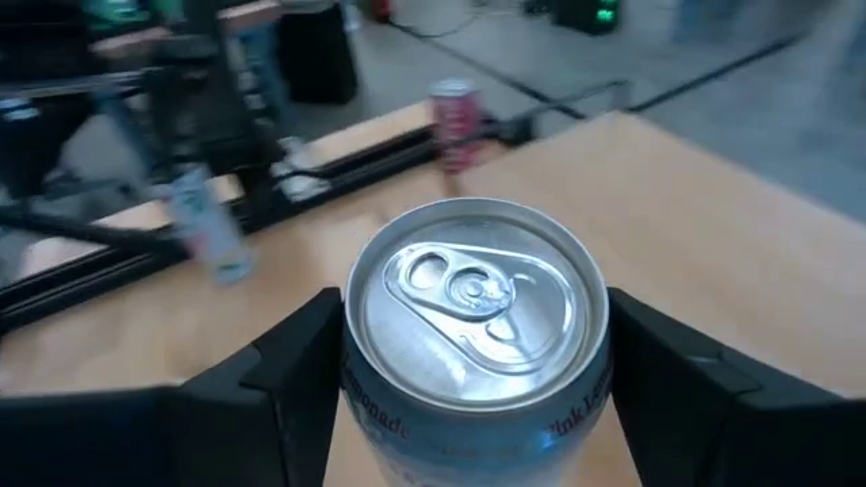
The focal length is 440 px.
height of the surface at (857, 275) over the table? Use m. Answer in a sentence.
The surface at (857, 275) is 0.000 metres above the table.
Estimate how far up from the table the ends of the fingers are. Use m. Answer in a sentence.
The fingertips are 0.140 metres off the table.
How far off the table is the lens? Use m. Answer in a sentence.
The camera is 0.229 metres above the table.
